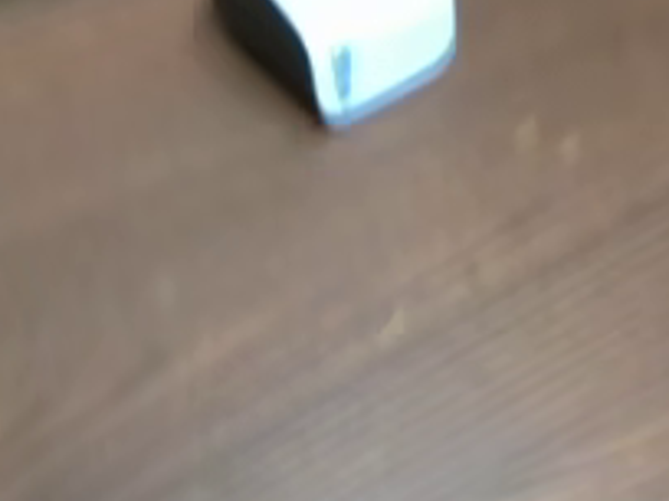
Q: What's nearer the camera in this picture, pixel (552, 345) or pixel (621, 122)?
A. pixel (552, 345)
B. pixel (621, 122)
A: A
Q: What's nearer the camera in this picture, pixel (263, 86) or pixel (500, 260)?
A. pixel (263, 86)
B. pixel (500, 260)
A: B
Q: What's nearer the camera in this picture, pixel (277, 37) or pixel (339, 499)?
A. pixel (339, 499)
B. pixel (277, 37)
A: A
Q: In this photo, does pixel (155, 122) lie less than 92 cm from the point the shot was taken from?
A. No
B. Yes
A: B
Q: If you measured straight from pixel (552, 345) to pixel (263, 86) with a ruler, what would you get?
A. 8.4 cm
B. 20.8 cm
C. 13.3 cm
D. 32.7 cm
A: B
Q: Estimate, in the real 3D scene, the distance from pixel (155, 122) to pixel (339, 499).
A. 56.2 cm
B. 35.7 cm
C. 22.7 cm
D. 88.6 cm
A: C
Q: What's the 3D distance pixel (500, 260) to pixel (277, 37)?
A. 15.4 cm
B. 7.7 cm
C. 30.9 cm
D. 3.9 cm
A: A
